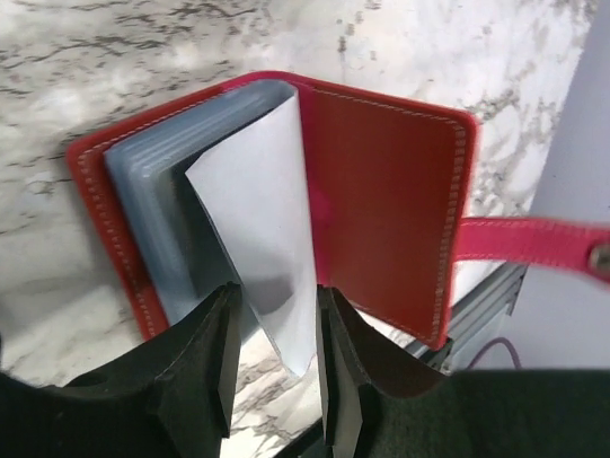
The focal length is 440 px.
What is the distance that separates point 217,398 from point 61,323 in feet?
0.21

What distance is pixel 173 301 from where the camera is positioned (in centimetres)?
14.9

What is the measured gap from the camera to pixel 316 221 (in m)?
0.18

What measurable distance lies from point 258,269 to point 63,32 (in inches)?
3.49

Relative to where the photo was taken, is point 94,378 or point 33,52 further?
point 33,52

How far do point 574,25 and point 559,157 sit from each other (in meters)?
0.16

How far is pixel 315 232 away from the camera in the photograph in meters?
0.18

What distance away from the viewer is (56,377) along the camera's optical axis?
0.488 ft

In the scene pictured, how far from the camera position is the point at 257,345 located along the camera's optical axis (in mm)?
230

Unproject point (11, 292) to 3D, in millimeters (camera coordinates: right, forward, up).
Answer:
(-87, 128, -19)

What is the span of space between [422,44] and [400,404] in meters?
0.23

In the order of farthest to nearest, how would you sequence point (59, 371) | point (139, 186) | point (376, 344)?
1. point (59, 371)
2. point (139, 186)
3. point (376, 344)

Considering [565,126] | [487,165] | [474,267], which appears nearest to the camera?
[487,165]

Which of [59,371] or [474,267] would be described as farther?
[474,267]

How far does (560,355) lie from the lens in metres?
0.61

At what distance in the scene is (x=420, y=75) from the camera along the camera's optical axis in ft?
0.82

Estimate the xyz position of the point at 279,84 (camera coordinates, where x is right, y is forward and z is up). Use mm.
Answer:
(-9, 158, 52)

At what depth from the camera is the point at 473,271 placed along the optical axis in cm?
46.2

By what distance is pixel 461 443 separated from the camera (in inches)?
1.59

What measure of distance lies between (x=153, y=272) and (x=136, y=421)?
0.284 ft

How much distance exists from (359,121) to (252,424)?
190 millimetres

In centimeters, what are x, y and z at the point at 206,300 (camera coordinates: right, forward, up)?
(-2.8, 12.5, -2.0)

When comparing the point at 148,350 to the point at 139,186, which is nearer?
the point at 148,350
